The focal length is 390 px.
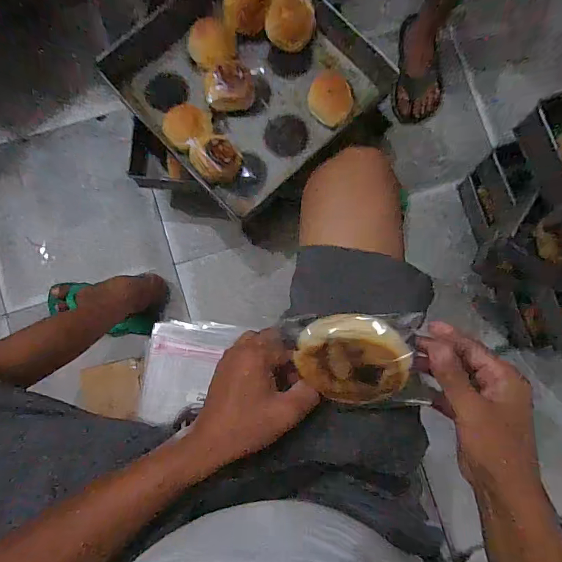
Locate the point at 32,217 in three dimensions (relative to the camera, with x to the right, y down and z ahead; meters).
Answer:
(-0.594, -0.147, 0.917)

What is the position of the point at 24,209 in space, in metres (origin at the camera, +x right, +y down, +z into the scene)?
(-0.612, -0.166, 0.916)

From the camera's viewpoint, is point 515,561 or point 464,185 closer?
point 515,561

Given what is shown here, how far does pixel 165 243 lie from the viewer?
3.042 ft

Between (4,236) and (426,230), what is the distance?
3.289 feet

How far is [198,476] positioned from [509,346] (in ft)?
2.79

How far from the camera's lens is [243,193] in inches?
30.93

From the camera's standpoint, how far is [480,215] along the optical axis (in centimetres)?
91.6

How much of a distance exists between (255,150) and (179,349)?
469 mm

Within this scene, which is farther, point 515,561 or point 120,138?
point 120,138

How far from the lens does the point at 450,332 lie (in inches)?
15.26

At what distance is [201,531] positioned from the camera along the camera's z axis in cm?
28.3

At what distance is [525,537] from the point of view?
1.009ft

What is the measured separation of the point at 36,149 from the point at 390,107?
2.794 ft

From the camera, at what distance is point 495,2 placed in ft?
3.24

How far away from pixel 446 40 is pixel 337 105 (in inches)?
15.77

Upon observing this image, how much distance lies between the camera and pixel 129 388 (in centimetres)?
48.8

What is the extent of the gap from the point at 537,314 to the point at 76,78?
3.802ft

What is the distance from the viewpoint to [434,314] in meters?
1.01

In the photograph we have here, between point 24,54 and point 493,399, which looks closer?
point 493,399

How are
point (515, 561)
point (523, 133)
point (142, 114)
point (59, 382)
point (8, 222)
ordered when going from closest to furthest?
point (515, 561) → point (59, 382) → point (523, 133) → point (142, 114) → point (8, 222)

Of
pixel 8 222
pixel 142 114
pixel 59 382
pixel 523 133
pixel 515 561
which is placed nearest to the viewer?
pixel 515 561

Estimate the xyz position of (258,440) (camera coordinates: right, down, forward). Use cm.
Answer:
(-2.0, 13.6, 32.1)
